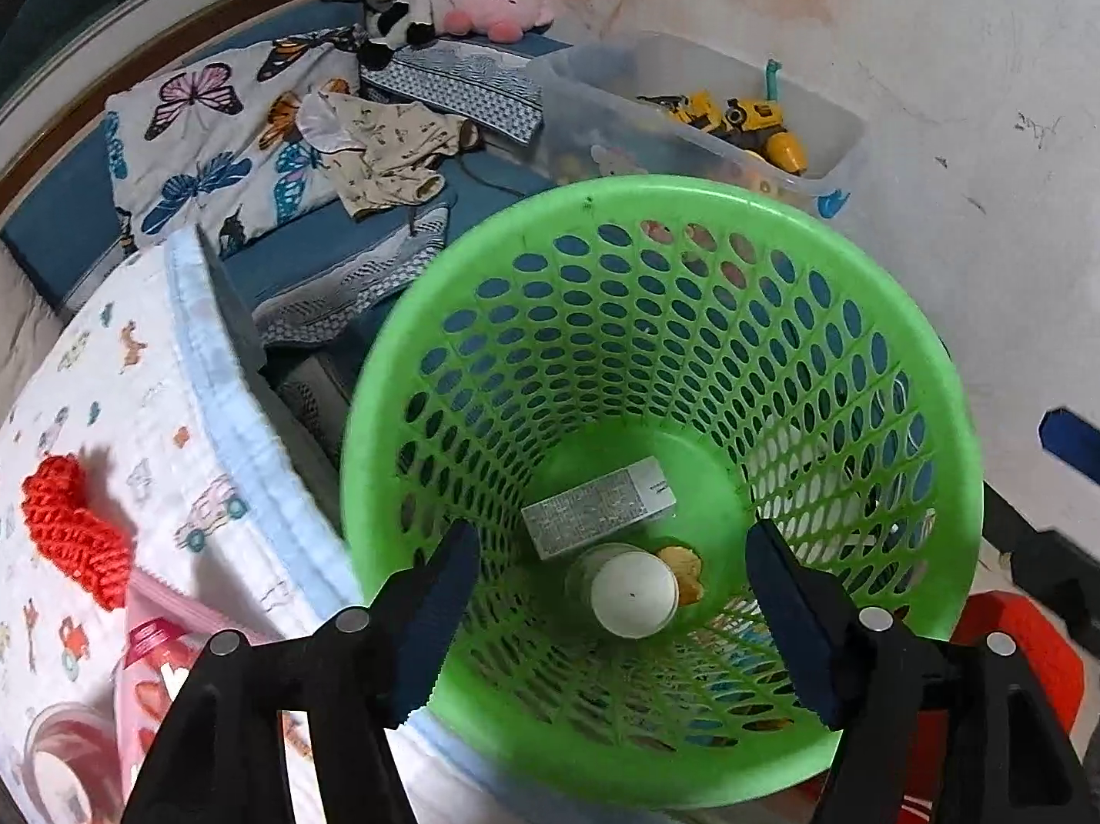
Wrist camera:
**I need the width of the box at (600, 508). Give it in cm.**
4.4 centimetres

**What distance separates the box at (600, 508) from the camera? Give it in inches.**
13.1 inches

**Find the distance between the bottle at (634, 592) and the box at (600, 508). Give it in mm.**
83 millimetres

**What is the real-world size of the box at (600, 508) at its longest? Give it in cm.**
10.6 centimetres

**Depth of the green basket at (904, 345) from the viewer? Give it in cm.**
19.7 centimetres

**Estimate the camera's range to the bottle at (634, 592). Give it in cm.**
26.0 centimetres

